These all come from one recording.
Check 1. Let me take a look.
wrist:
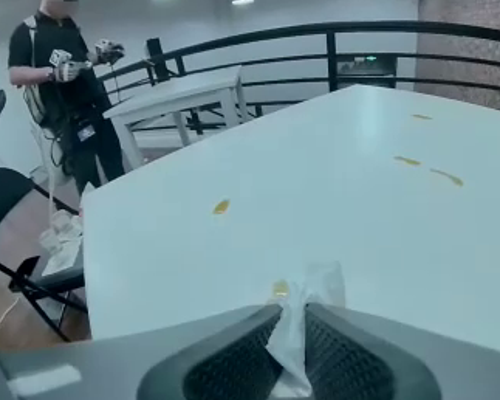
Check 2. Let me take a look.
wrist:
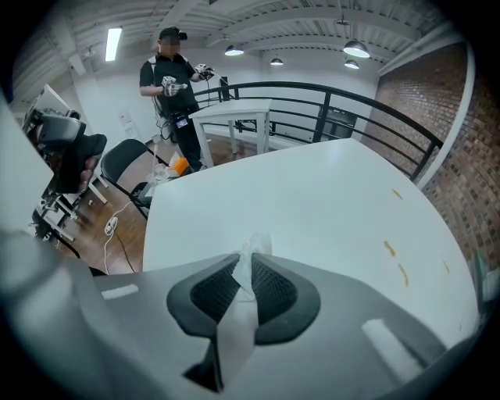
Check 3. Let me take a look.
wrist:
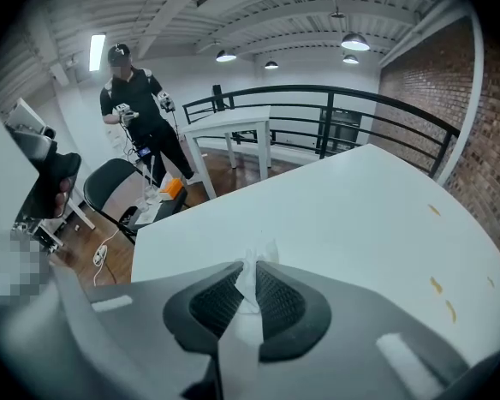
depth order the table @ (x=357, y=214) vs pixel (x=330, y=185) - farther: pixel (x=330, y=185)
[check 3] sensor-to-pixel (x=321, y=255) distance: 0.108 meters
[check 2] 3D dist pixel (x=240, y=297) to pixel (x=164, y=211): 0.153 meters
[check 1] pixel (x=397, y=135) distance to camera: 0.240 meters
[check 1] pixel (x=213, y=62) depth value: 4.905 meters
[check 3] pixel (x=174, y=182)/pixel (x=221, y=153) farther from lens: pixel (x=221, y=153)
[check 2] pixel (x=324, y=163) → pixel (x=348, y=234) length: 0.151 meters
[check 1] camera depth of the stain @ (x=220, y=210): 0.203 meters
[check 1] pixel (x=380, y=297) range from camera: 0.107 meters
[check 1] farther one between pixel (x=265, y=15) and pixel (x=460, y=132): pixel (x=265, y=15)
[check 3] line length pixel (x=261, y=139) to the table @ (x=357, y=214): 0.716 meters
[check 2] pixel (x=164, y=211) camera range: 0.155 meters
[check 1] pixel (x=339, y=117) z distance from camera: 0.322 meters
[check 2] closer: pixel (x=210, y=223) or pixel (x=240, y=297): pixel (x=240, y=297)
